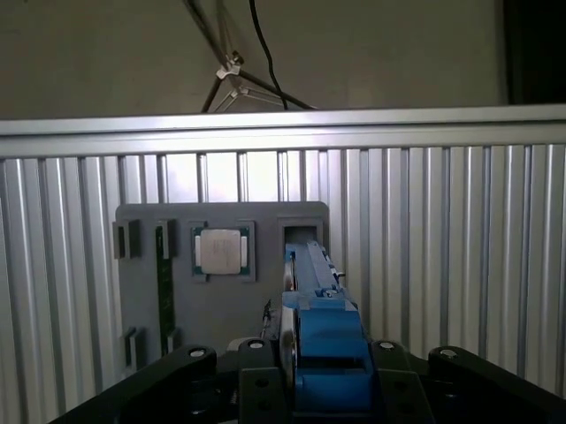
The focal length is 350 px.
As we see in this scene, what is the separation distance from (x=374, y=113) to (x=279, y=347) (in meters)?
0.276

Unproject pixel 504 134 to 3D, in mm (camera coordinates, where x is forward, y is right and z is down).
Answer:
(340, 218, -81)

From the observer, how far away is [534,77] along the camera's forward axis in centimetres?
102.4

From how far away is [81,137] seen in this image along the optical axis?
33.9cm

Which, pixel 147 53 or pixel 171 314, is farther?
pixel 147 53

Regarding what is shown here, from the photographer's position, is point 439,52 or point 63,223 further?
point 439,52

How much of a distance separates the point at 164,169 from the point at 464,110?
0.976ft

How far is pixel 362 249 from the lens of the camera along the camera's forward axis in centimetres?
34.6

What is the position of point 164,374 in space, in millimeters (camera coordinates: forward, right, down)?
(96, -32, 43)

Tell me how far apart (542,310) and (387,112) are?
0.253m

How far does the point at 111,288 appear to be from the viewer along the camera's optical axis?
1.139ft

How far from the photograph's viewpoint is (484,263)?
347 mm

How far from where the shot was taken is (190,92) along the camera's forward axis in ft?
3.735

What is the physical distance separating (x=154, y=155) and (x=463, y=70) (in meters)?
1.131

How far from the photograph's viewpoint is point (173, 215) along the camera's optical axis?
33.4 cm

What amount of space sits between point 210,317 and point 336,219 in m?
0.157

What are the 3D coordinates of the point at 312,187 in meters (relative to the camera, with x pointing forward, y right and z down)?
(0.342, 0.029, -0.028)

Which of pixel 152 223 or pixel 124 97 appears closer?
pixel 152 223

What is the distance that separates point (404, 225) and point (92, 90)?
1178 mm

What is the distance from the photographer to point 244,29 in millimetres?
1097

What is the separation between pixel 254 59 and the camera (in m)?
1.099
